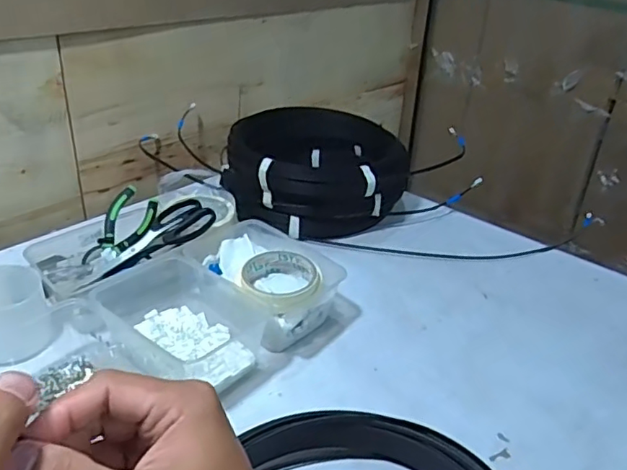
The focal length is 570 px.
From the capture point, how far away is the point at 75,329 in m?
0.627

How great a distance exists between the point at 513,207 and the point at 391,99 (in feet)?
1.471

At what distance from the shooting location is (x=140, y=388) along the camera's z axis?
26.6 centimetres

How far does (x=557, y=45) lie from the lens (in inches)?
48.70

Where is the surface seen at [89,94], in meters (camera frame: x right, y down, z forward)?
(-0.359, -0.226, 0.908)

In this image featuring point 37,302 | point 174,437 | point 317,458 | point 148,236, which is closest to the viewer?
point 174,437

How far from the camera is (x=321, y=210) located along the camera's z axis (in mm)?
813

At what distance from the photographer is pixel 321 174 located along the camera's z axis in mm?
803

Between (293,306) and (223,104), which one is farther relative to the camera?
(223,104)

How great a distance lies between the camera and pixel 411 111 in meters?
1.592

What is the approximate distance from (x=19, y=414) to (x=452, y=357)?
1.590ft

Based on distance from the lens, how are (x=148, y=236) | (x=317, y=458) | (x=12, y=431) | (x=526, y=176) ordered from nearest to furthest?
1. (x=12, y=431)
2. (x=317, y=458)
3. (x=148, y=236)
4. (x=526, y=176)

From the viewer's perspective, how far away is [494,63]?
4.522ft

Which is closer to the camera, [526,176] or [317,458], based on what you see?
[317,458]

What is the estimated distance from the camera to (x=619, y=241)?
131.9 cm

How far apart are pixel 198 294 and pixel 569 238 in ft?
3.415

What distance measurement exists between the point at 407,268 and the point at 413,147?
0.916 meters

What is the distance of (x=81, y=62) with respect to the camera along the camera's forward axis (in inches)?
34.58

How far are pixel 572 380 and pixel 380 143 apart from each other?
0.498 metres

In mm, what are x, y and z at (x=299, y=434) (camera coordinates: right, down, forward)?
(-13, 178, 505)

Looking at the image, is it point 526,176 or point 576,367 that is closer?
point 576,367

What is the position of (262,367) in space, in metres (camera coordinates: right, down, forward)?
(-0.054, 0.142, 0.608)

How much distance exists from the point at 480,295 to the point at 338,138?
16.39 inches
